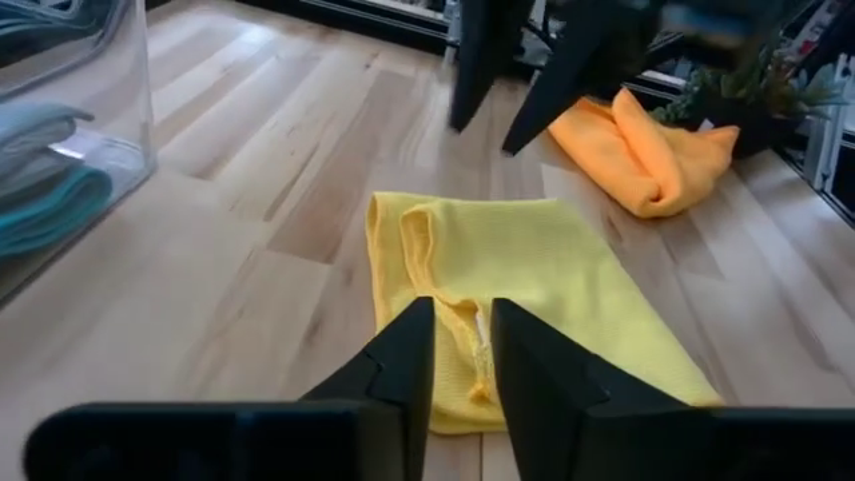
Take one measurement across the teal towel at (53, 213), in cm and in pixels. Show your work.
Actual size ≈ 2.7 cm
Edges: (39, 182), (64, 237)
Size in pixels = sqrt((64 - 39)^2 + (237 - 182)^2) = 60 px
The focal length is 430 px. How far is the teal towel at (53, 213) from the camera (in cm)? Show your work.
Depth = focal length * actual size / size in pixels = 430 * 2.7 / 60 = 19.4 cm
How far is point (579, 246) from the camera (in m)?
0.27
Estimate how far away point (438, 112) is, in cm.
40.4
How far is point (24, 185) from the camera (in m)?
0.19
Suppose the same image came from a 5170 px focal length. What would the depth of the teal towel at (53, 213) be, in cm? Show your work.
Depth = focal length * actual size / size in pixels = 5170 * 2.7 / 60 = 232.7 cm
